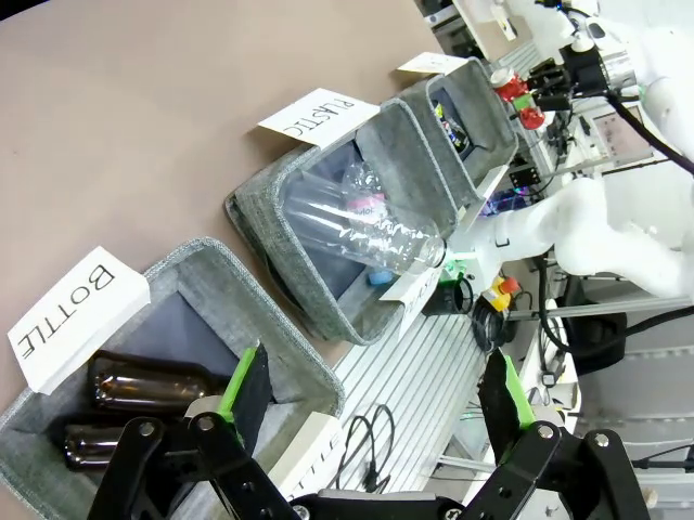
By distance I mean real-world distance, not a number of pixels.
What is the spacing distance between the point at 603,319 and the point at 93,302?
106.28 inches

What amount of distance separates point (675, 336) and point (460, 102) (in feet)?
9.900

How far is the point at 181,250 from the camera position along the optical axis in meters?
0.311

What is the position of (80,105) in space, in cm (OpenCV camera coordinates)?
(-28.2, -16.9, 32.3)

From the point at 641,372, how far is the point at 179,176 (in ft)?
11.808

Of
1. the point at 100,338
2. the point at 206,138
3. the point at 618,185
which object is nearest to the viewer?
the point at 100,338

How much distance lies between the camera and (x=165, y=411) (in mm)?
312

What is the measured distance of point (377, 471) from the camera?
718 mm

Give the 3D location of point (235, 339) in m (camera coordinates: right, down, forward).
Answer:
(-0.120, 0.079, 0.406)

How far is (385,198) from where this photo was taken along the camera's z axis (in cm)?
57.5

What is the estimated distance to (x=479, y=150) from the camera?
2.708 feet

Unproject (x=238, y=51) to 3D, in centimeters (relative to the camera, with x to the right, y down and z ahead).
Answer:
(-14.7, -28.8, 46.1)

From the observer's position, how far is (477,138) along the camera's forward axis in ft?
2.693

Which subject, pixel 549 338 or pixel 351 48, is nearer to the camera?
pixel 351 48

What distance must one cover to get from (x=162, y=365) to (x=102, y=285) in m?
0.090

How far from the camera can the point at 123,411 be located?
0.987 ft

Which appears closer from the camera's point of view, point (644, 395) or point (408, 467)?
point (408, 467)

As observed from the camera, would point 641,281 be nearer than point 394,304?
No

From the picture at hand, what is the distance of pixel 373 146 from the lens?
1.908 feet

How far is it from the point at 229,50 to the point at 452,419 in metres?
0.917

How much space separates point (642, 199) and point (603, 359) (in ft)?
4.374

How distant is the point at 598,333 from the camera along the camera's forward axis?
2178 mm

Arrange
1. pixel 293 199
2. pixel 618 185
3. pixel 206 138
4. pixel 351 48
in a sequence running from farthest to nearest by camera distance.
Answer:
pixel 618 185 > pixel 351 48 > pixel 293 199 > pixel 206 138
